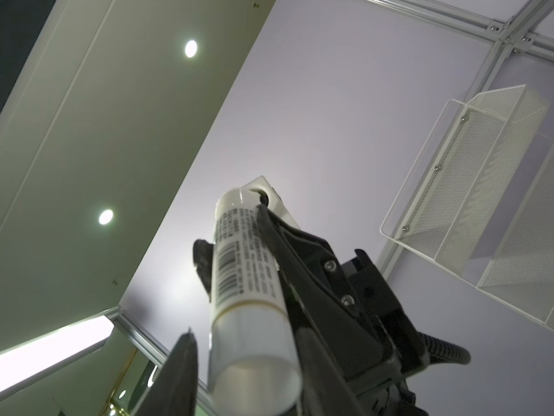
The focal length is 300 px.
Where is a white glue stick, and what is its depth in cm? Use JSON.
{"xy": [255, 375], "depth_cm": 7.6}
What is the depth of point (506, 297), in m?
0.573
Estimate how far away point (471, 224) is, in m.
0.532
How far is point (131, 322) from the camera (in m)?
0.852
